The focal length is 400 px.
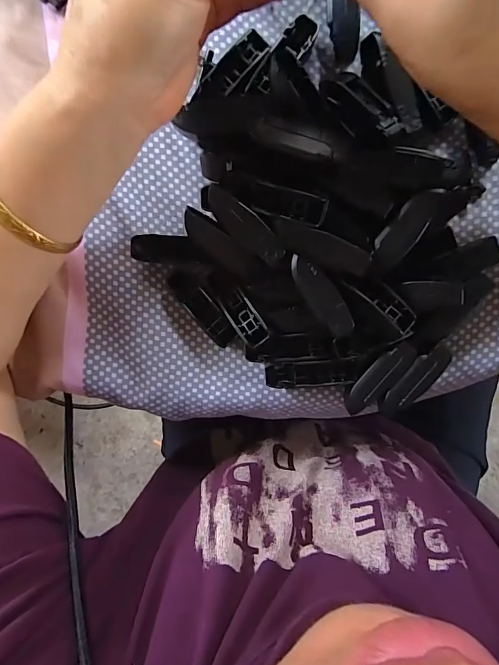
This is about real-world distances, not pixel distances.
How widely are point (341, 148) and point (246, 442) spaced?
0.25 metres

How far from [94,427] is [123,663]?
3.346 feet

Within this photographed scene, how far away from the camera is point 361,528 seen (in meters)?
0.26

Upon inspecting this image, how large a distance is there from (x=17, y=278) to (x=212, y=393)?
132 millimetres

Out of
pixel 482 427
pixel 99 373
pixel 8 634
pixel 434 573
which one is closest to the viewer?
pixel 8 634

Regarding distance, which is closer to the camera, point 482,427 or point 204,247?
point 204,247

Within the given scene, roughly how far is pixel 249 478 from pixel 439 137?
0.819ft

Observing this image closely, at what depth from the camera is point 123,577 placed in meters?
0.22

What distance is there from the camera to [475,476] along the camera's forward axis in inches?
20.44

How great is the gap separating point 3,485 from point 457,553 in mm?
247

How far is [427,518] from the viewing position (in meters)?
0.25

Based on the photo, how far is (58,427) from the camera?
1149 millimetres

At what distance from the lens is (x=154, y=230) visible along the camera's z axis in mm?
256

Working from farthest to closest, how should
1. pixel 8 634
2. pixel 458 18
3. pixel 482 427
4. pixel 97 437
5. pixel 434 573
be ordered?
pixel 97 437 → pixel 482 427 → pixel 434 573 → pixel 8 634 → pixel 458 18

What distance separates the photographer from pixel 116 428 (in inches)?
43.99

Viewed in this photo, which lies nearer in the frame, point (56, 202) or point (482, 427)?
point (56, 202)

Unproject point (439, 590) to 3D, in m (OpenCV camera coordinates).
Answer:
(0.098, 0.133, 0.206)

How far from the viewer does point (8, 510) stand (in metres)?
0.20

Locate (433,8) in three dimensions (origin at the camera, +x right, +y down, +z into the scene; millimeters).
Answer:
(65, -115, 142)

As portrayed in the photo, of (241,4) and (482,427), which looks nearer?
(241,4)

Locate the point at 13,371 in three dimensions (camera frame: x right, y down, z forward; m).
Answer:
(-0.160, 0.027, 0.273)

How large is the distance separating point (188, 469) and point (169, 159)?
9.30 inches

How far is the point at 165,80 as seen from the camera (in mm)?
163
